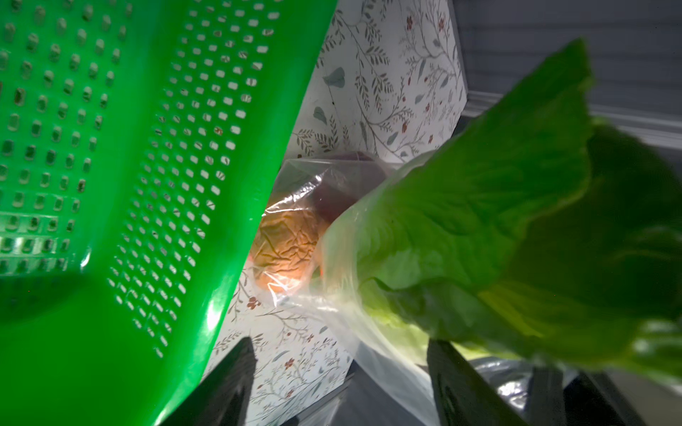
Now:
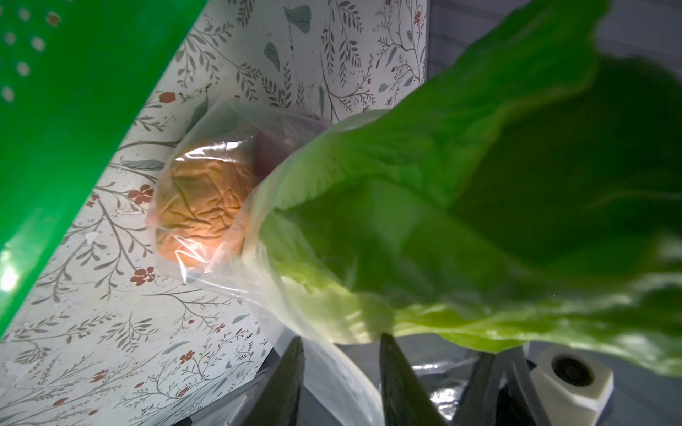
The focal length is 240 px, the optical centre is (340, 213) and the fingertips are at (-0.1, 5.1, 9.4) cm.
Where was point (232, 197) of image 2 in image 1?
[302, 236]
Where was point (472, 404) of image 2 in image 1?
[538, 394]
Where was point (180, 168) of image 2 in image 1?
[264, 220]
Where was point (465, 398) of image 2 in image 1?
[532, 389]
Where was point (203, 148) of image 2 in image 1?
[277, 203]
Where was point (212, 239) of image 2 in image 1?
[292, 271]
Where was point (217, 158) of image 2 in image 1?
[288, 209]
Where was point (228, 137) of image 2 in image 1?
[294, 190]
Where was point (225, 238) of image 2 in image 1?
[301, 269]
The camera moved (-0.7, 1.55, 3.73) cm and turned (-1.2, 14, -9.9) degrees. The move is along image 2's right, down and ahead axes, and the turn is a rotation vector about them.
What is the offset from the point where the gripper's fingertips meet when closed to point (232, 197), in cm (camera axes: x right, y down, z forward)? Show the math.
Same point in image 1: (302, 236)
Lens distortion: small, but non-square pixels can throw off triangulation
Depth ≈ 16.1 cm
Right of the camera = (x − centre x) × depth / focal length = (232 − 340) × 16.1 / 240 = -7.2 cm
Down from the camera = (y − centre y) × depth / focal length = (197 − 213) × 16.1 / 240 = -1.1 cm
From the fingertips = (right, down, depth) − fingertips = (-7.2, -1.1, 16.1) − (-0.1, 5.1, 9.4) = (-7.1, -6.2, 6.7) cm
Between the fingers? no
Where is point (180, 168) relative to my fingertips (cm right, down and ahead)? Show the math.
Same point in image 1: (264, 220)
Lens distortion: small, but non-square pixels can throw off triangulation
Depth ≈ 15.0 cm
Right of the camera ≈ -10.1 cm
Down from the camera ≈ -2.7 cm
From the fingertips = (right, down, depth) − fingertips = (-10.1, -2.7, 15.0) − (-0.1, 5.1, 9.4) = (-10.0, -7.8, 5.6) cm
Between the fingers? no
